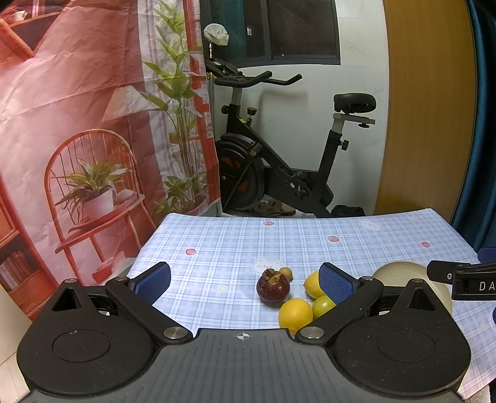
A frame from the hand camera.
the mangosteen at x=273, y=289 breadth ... 0.06m
